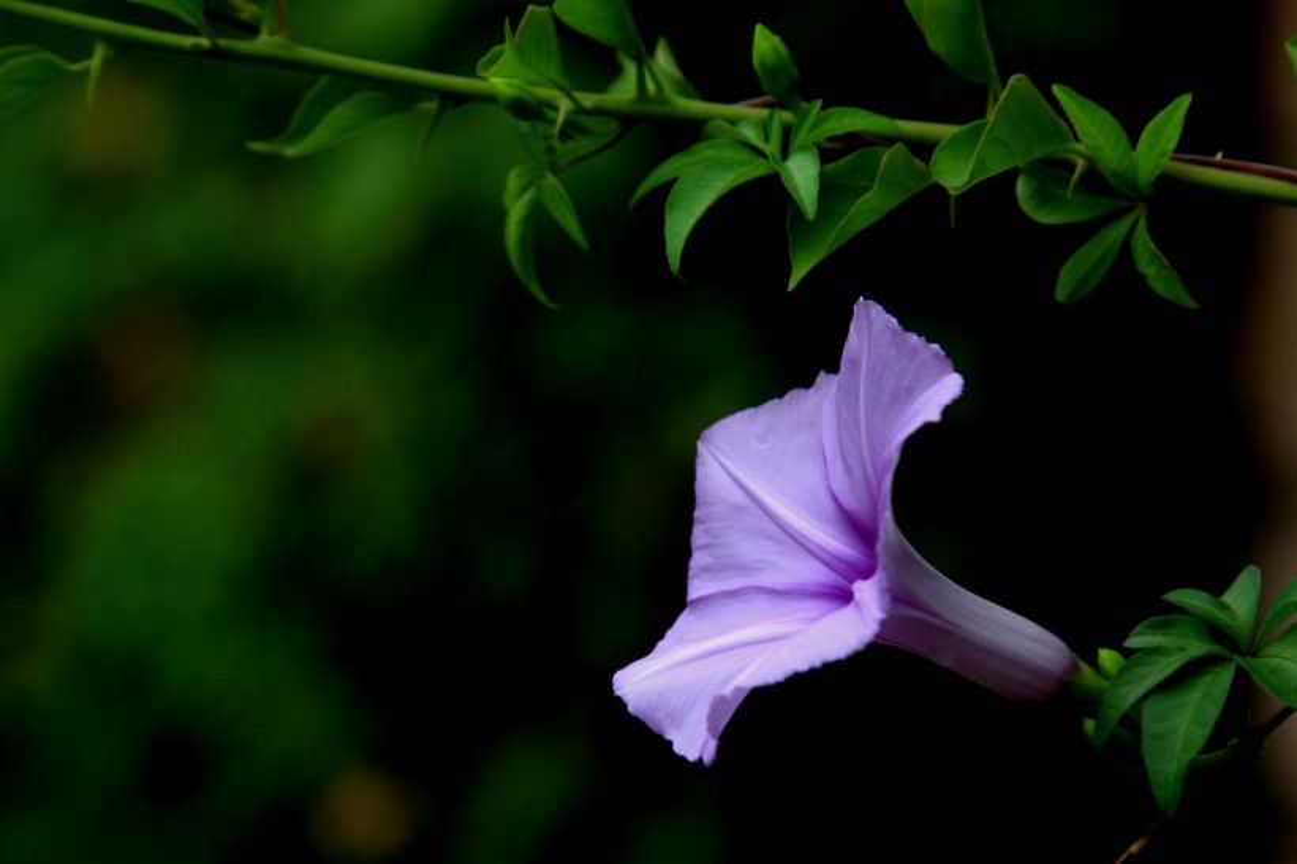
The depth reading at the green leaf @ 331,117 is 345 millimeters.
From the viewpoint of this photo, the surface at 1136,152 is 305 millimeters away.
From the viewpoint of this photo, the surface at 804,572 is 342 millimeters away.
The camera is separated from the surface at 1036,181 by 307 millimeters.
